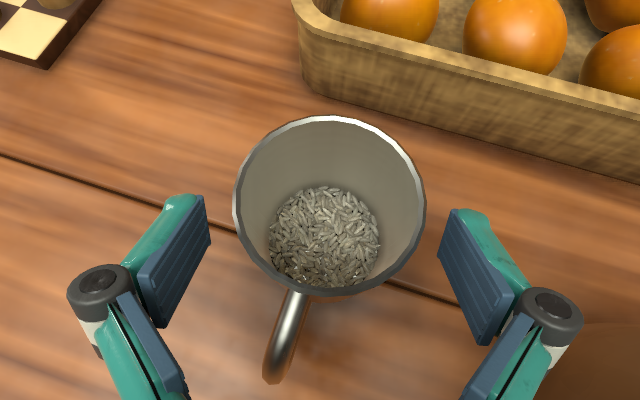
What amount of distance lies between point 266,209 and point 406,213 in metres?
0.070

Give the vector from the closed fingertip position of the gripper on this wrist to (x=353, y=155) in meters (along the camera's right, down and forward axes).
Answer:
(0.013, -0.031, 0.018)

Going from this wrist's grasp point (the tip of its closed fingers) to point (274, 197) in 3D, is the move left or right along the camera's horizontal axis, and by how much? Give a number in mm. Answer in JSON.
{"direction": "left", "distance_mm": 26}

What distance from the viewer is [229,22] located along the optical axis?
0.822 feet

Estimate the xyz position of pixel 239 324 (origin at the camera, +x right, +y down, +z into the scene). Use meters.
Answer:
(-0.043, 0.066, 0.176)

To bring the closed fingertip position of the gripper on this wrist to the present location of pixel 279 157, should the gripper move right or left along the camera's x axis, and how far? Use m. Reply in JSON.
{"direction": "left", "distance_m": 0.020}

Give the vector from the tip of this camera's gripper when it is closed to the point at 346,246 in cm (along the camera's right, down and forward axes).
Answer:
(1.2, 1.5, 4.3)

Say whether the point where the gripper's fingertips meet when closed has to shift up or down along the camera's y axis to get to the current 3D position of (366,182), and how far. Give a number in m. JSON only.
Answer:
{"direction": "up", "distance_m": 0.019}

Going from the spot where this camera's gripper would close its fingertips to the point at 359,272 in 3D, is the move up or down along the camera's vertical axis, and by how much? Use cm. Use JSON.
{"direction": "down", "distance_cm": 2.8}

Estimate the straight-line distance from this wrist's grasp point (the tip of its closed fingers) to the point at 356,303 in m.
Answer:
0.067

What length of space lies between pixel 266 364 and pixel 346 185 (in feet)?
0.338

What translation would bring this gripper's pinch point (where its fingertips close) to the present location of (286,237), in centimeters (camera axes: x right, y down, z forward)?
(-2.1, 1.0, 4.4)

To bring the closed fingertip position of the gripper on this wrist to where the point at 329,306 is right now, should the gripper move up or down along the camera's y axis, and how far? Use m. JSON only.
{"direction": "down", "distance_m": 0.048}

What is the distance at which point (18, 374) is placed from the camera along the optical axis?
16.5 centimetres

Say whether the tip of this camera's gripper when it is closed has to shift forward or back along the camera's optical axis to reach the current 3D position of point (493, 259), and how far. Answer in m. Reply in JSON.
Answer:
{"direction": "back", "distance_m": 0.032}

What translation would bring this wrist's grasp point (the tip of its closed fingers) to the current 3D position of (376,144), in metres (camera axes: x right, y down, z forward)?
(0.021, -0.033, 0.001)

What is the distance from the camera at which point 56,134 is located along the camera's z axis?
21.4 cm

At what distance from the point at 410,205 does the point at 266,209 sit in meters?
0.073

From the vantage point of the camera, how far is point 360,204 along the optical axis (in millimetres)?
188

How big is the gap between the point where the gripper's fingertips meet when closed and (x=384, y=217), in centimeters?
4.6
